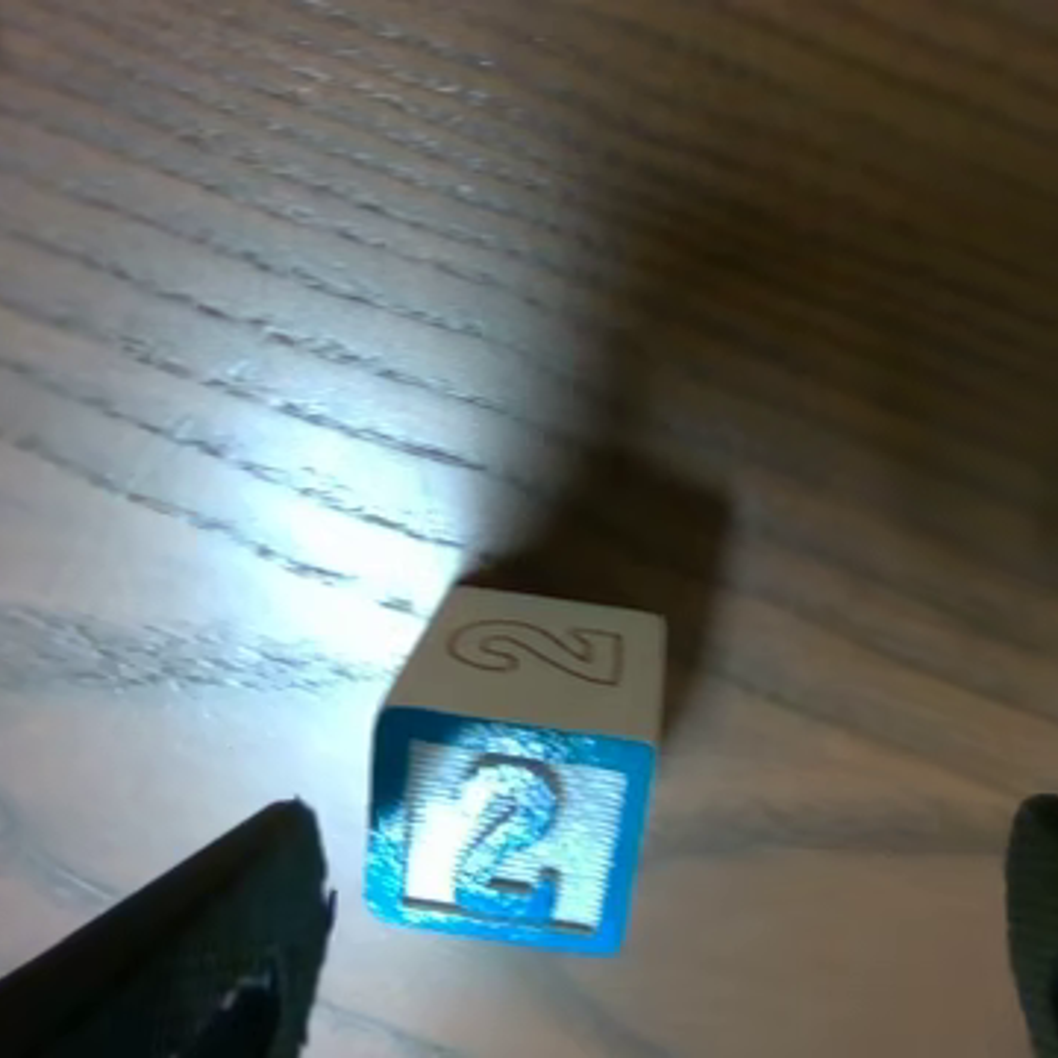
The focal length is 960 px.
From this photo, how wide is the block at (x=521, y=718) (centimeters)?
2.9 centimeters

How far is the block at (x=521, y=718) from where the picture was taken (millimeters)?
100 millimeters

